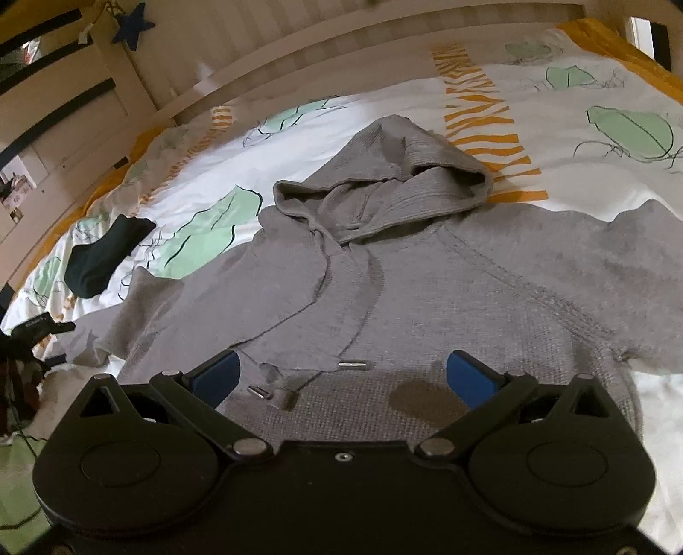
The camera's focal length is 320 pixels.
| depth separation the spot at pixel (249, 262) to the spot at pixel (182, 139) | 69.9 cm |
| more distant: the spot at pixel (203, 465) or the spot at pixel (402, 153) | the spot at pixel (402, 153) |
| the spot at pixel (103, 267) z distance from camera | 51.4 cm |
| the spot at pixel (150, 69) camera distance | 100.6 cm |
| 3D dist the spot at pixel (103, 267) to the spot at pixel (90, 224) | 37.0 cm |
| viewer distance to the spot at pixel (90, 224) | 72.0 cm |
